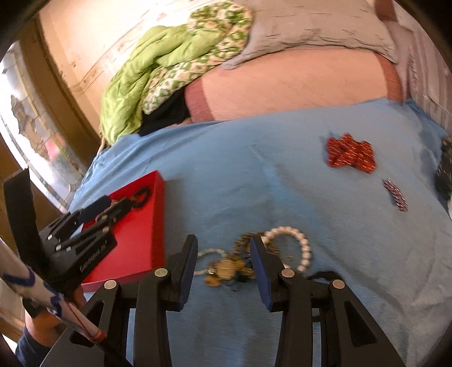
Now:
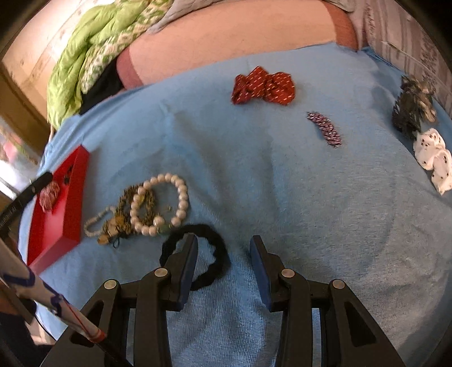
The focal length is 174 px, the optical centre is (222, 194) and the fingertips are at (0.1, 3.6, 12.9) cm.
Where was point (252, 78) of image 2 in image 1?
[346, 146]
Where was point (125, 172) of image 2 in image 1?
[231, 215]
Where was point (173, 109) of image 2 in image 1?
[270, 159]
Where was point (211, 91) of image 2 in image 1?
[303, 147]
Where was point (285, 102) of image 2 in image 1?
[369, 171]
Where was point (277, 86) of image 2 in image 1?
[365, 156]
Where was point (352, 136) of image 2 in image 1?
[413, 203]
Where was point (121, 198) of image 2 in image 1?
[238, 242]
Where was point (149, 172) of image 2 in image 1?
[265, 222]
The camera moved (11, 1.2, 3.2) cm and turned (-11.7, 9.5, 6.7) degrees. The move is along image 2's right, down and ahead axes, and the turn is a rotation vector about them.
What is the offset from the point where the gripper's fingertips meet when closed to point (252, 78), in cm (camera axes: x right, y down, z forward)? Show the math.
In image 1: (346, 146)
Lens distortion: too large to triangulate
Depth ~ 19.1 cm
Right of the camera ~ 3.9 cm
Down from the camera ~ -15.5 cm
From the fingertips = (right, down, depth) - fingertips = (3.9, -15.5, 19.1) - (0.1, 3.6, 12.9) = (3.8, -19.1, 6.2) cm
Between the fingers? no
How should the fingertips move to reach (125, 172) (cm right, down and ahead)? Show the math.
In image 1: (231, 215)
Lens distortion: too large to triangulate
Depth ~ 22.2 cm
Right of the camera ~ -14.1 cm
Down from the camera ~ -3.2 cm
From the fingertips = (right, down, depth) - fingertips = (-14.1, -3.2, 22.2) - (0.1, 3.6, 12.9) = (-14.2, -6.8, 9.3) cm
Between the fingers? no
